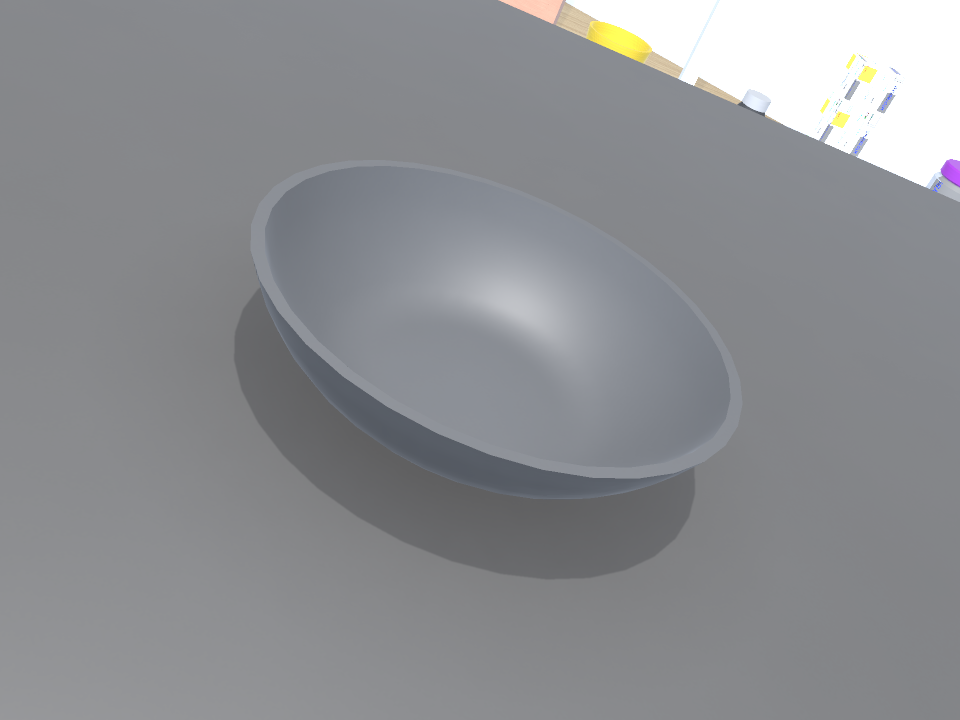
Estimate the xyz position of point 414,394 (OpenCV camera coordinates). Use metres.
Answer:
(-0.015, 0.008, 0.240)

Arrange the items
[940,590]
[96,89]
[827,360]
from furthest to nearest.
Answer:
[827,360]
[96,89]
[940,590]

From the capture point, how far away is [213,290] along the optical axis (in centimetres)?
25.1

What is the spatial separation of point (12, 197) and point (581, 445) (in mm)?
151

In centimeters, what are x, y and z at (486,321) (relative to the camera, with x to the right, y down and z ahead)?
(0.2, -1.0, 27.7)

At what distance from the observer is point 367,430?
0.203 metres

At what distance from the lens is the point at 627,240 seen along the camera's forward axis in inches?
14.34

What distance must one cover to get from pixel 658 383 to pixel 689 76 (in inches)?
107.60

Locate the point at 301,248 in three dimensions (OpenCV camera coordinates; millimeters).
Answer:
(-42, -26, 244)

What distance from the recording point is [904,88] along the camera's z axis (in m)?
3.263

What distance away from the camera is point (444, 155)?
366 mm

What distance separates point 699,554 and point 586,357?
0.062 metres

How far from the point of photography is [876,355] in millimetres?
363

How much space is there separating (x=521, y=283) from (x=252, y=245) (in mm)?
91

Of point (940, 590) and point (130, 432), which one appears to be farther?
point (940, 590)

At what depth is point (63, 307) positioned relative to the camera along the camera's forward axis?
0.225 metres

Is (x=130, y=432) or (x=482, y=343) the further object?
(x=482, y=343)

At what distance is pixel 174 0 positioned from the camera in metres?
0.390

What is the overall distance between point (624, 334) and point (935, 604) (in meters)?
0.102

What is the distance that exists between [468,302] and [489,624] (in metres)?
0.105

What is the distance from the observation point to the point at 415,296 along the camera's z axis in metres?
0.271

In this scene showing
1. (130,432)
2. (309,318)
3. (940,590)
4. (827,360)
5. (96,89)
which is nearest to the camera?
(130,432)
